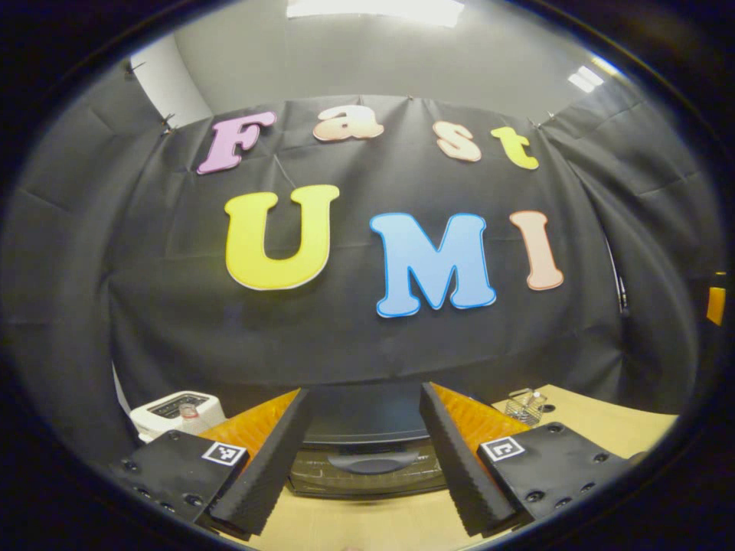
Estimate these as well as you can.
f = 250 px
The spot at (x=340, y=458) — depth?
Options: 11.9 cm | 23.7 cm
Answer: 23.7 cm
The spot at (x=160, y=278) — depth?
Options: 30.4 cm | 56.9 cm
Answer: 56.9 cm
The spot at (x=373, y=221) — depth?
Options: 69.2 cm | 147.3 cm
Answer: 69.2 cm
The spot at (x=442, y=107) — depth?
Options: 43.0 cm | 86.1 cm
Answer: 86.1 cm
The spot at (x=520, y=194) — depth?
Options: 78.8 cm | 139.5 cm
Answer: 78.8 cm
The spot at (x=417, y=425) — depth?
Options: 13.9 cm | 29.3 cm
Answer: 29.3 cm
